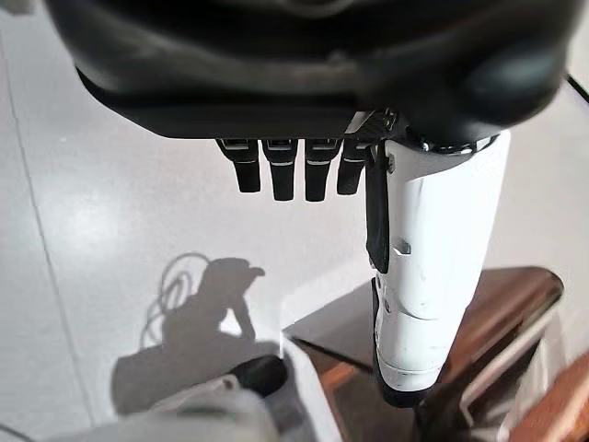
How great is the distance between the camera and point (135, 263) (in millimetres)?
567

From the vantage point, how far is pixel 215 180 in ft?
2.138

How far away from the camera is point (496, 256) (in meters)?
0.729

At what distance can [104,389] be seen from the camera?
487mm

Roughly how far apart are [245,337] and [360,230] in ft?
1.101

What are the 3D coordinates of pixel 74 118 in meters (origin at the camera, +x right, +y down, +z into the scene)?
(-0.477, -0.205, 0.625)

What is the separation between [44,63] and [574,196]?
136.5 centimetres

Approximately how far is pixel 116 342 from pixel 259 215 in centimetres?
34.0

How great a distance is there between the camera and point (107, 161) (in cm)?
61.5

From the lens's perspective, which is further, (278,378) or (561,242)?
(561,242)

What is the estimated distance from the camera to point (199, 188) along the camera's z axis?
64.0 centimetres

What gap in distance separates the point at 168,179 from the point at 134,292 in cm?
23.4

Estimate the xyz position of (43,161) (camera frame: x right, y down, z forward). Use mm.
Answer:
(-510, -108, 589)

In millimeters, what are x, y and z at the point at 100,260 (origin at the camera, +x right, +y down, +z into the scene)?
(-374, 81, 556)

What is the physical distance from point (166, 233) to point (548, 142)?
1053mm

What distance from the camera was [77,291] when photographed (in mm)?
531

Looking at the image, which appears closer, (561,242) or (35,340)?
(35,340)

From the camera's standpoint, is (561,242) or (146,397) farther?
(561,242)

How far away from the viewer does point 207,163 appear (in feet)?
2.156

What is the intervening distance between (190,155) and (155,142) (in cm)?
7.5

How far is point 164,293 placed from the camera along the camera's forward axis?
0.560m
